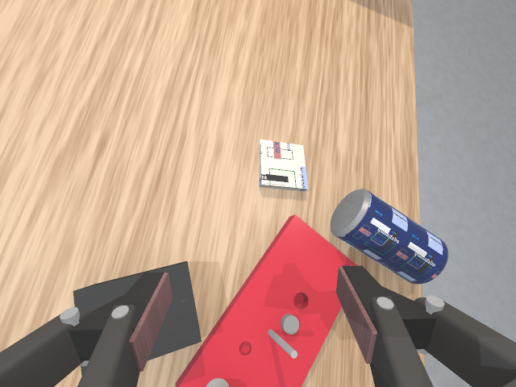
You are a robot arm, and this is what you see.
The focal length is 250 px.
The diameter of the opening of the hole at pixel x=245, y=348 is 13 millimetres.
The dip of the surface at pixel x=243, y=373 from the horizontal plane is 0 degrees.
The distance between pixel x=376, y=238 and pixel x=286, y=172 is 127 millimetres.
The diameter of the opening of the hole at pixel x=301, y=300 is 18 millimetres.
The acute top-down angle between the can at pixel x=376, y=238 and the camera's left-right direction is 29 degrees.
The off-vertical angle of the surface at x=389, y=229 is 77 degrees.
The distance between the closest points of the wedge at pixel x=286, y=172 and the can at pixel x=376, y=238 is 47 millimetres.
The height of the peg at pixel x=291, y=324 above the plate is 8 millimetres.
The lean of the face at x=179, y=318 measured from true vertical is 90 degrees.
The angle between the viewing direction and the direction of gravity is 21 degrees.
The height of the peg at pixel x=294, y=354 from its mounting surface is 61 millimetres.
